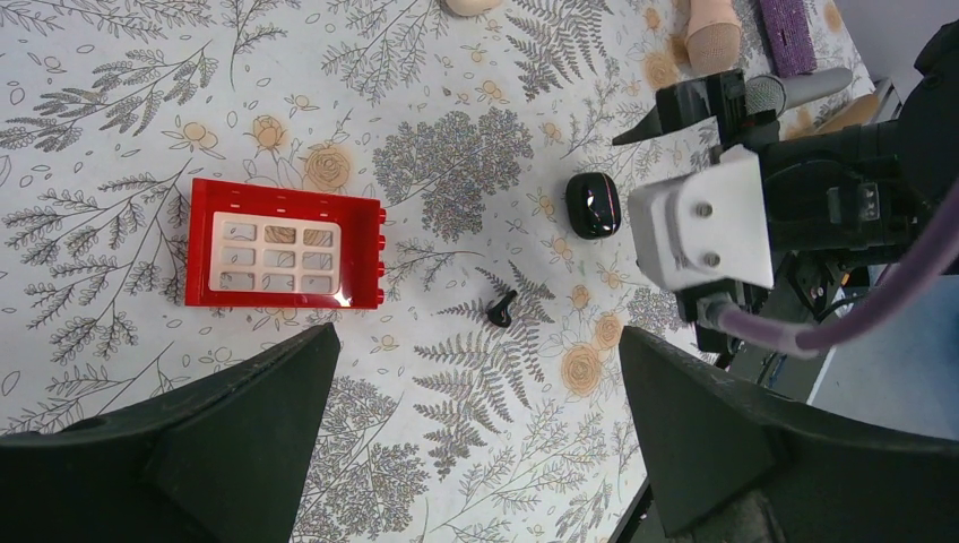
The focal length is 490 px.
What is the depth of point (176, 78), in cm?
26.9
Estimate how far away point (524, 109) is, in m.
0.381
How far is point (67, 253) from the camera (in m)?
0.240
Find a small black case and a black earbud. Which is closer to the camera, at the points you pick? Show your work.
Small black case: at (590, 192), depth ≈ 37.5 cm
Black earbud: at (498, 313), depth ≈ 34.1 cm
Depths: 34.1 < 37.5
Closer to the camera: black earbud
